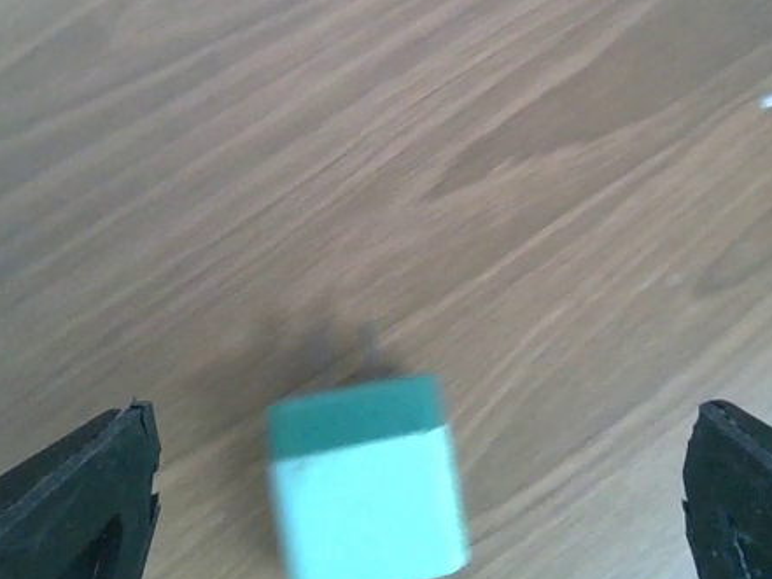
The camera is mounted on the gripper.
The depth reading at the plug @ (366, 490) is 15.4 cm.
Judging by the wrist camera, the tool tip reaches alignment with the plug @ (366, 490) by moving down.
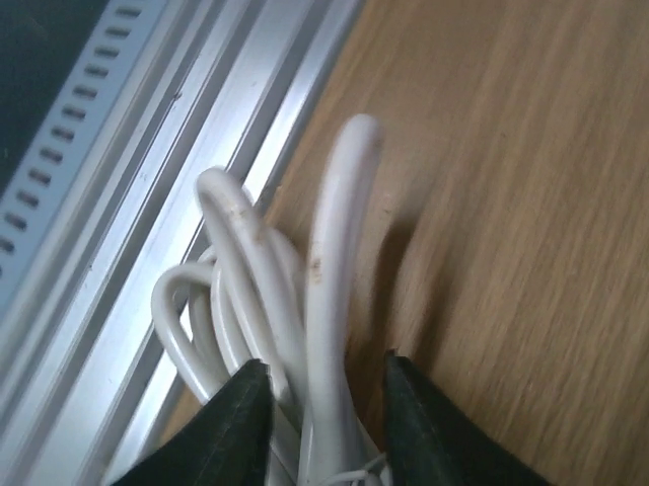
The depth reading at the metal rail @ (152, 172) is 15.8 cm.
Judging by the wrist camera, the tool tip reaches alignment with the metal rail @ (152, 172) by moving up.
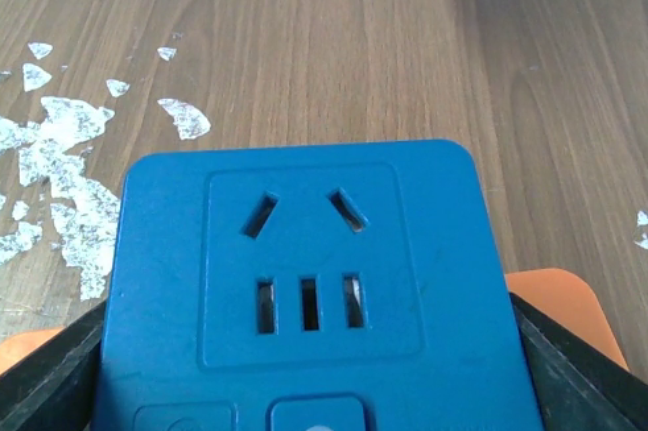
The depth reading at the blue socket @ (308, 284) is 7.7 cm.
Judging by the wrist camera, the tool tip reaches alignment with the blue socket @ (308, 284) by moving up.
